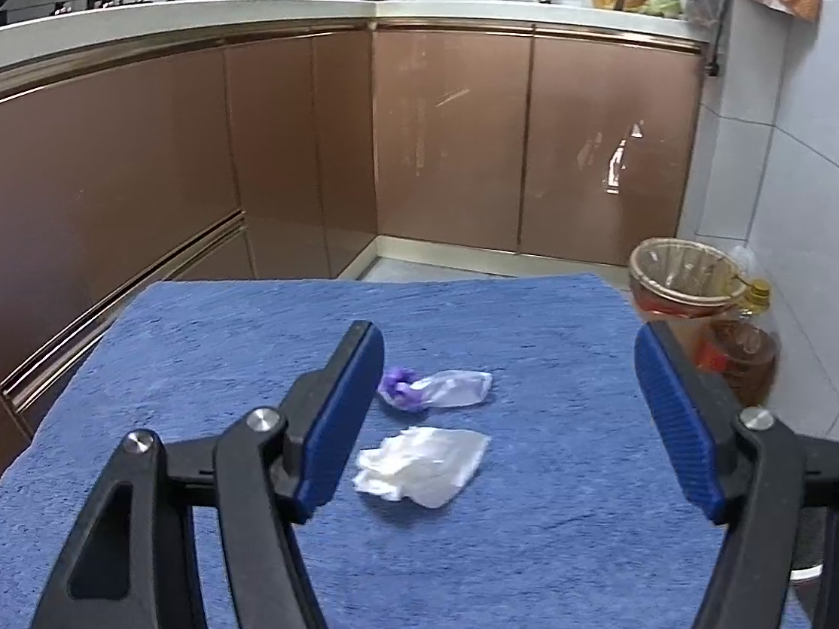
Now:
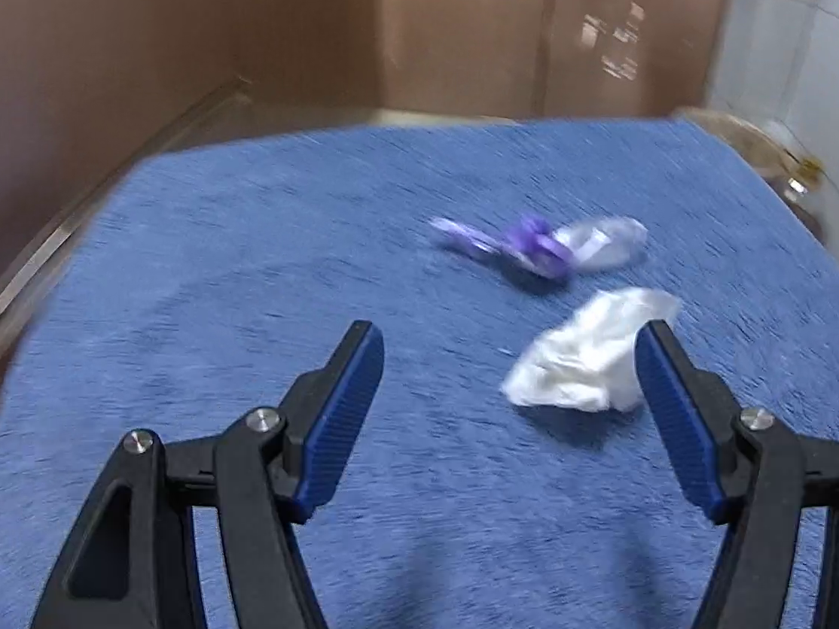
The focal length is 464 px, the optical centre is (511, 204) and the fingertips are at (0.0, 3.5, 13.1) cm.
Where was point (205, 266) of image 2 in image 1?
[186, 372]
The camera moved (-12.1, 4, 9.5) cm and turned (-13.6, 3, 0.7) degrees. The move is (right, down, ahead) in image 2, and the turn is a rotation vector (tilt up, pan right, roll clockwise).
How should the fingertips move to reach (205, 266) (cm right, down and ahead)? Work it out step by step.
Match in image 1: (186, 372)
Lens distortion: too large to triangulate
Depth ≈ 25.3 cm
Right of the camera ≈ -19.9 cm
Down from the camera ≈ 4.1 cm
From the fingertips = (right, down, depth) − fingertips = (-19.9, 4.1, 25.3) − (0.0, 3.5, 13.1) = (-19.9, 0.6, 12.2) cm
Between the fingers? no
